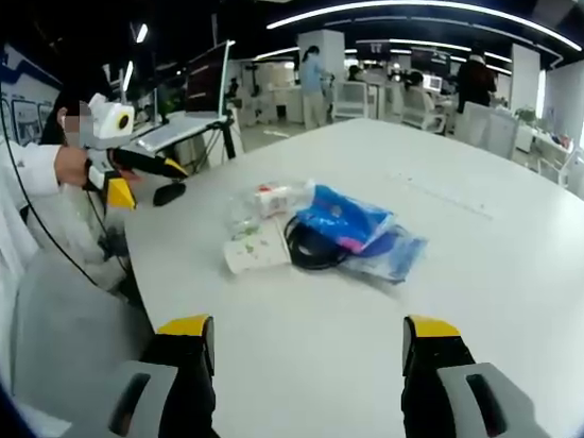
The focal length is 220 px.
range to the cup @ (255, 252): 11.3in
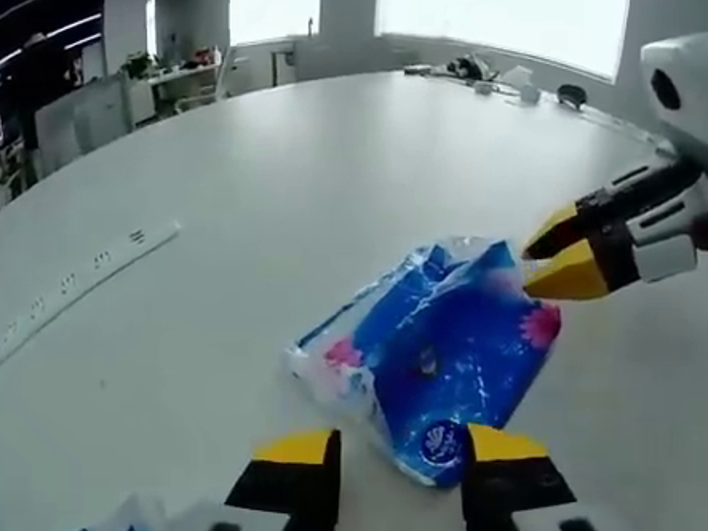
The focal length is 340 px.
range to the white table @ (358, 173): 14.1in
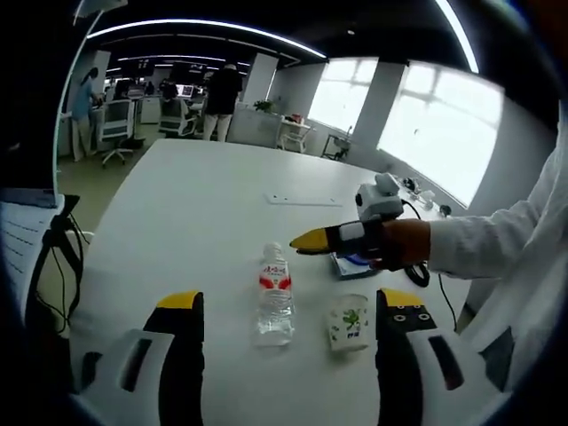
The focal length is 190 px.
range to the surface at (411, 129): 85.4in
